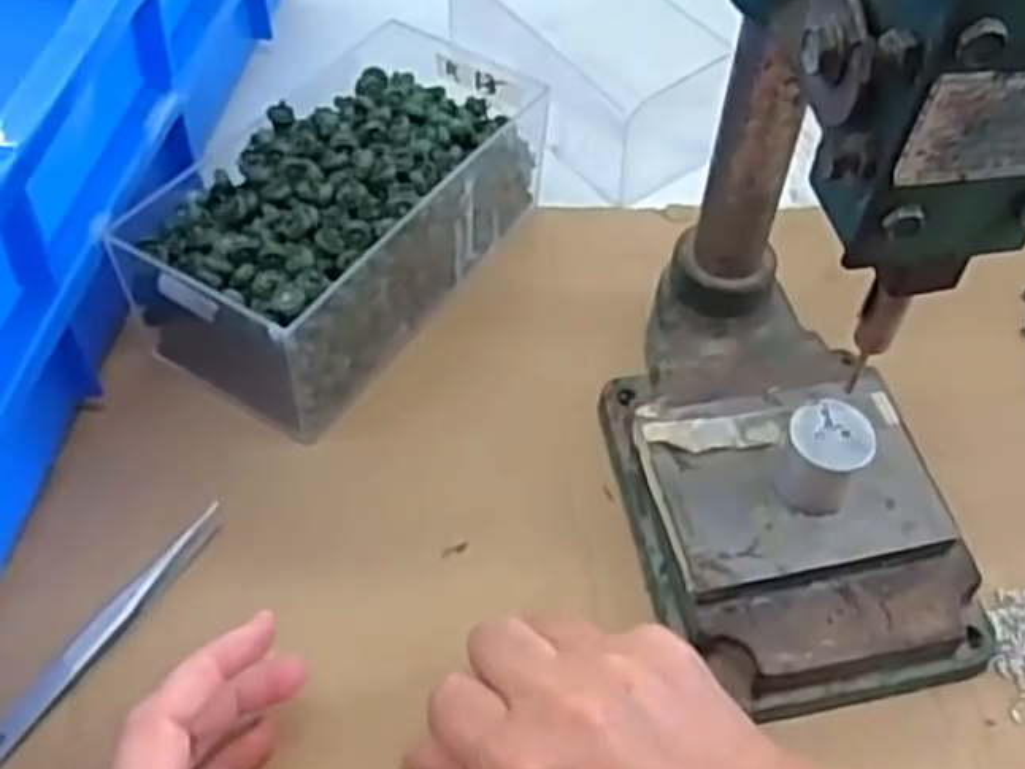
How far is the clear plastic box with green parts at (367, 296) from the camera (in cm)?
46.7
